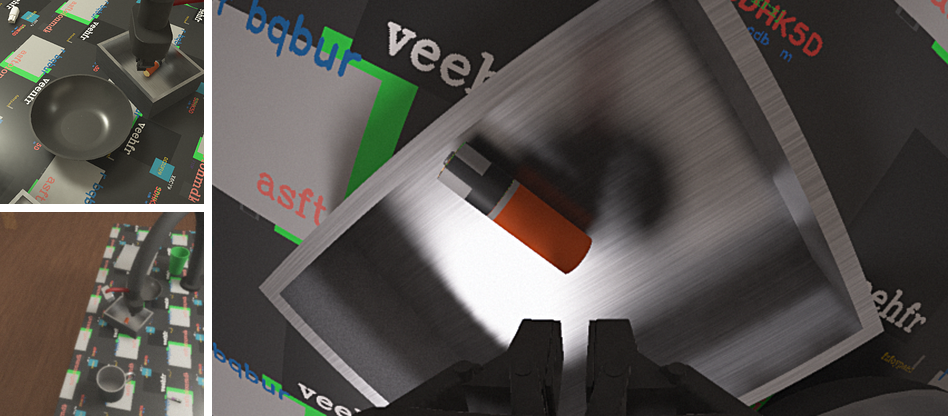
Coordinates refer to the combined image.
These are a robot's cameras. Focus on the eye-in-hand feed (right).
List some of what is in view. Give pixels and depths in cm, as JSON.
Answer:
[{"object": "tray", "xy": [622, 183], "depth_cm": 14.7}, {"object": "battery", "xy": [514, 208], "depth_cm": 13.8}]

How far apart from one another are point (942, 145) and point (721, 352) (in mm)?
112

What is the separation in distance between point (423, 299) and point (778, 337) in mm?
126

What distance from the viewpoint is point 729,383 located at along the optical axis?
5.24 inches

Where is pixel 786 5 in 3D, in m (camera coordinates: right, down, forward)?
(0.061, -0.062, 0.125)

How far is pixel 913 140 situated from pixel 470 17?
0.153 meters

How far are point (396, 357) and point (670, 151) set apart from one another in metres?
0.114

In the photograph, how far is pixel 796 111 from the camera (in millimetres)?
138

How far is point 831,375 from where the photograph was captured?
180mm

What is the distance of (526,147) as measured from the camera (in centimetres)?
14.5

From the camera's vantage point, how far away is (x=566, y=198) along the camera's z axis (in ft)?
0.494

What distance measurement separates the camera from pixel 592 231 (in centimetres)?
15.5

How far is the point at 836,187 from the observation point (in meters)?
0.147

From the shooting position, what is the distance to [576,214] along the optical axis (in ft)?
0.500

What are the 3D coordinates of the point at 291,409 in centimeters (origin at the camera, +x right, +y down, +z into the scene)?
(-15.9, 10.6, 21.0)
